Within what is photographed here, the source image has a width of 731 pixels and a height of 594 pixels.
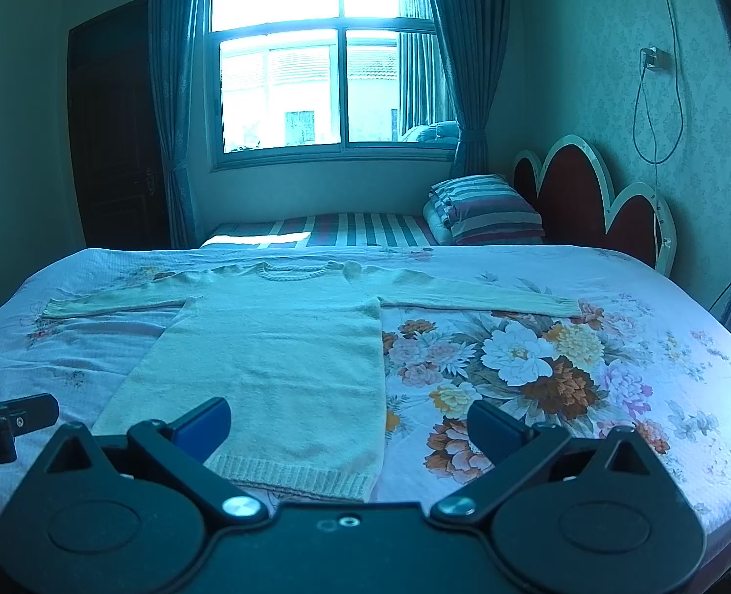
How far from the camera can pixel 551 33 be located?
1541mm

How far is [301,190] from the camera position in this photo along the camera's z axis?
2.35m

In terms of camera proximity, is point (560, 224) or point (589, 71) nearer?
point (589, 71)

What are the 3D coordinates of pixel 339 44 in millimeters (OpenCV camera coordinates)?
(-153, -1662, 1978)

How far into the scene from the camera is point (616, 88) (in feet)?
3.85

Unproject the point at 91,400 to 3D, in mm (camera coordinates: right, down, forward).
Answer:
(-395, 144, 402)

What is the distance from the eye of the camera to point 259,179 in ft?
7.52

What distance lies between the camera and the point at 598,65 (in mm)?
1241

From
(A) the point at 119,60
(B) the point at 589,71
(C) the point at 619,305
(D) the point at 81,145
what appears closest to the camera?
(C) the point at 619,305

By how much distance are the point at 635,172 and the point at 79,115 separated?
3526 millimetres

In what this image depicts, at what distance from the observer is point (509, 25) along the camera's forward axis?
1.82 metres

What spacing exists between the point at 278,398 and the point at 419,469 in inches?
7.58

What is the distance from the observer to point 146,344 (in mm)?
540

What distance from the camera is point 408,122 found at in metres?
2.31

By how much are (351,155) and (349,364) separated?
6.752 ft

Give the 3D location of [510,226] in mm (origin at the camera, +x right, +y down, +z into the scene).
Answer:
(722, -353, 1696)

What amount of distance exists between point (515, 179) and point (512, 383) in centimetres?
220.0

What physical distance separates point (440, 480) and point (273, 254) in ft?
2.33

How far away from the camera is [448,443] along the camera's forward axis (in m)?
0.38

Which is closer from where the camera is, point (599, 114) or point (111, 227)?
point (599, 114)

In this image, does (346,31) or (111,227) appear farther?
(111,227)

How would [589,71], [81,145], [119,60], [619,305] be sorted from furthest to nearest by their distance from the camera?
[81,145] > [119,60] > [589,71] > [619,305]

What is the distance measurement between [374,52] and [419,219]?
1.21 metres
